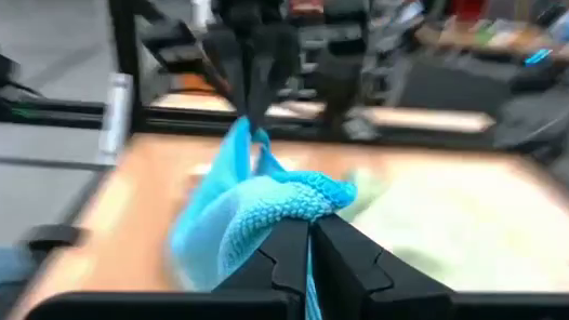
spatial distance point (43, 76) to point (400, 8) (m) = 2.741
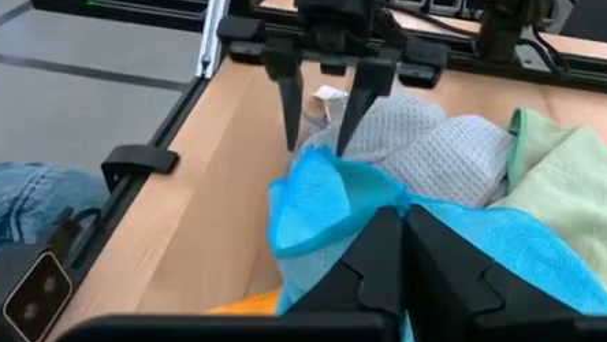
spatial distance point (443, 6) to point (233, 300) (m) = 2.032
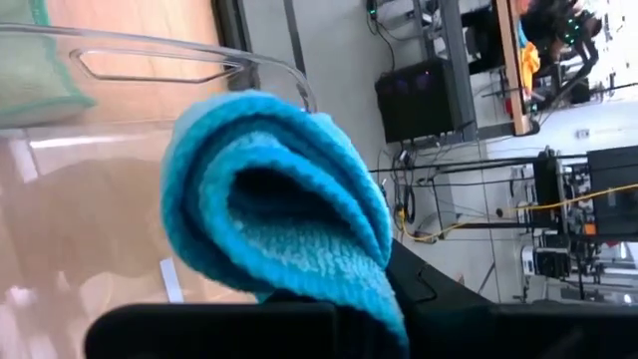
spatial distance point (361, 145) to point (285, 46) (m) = 0.783
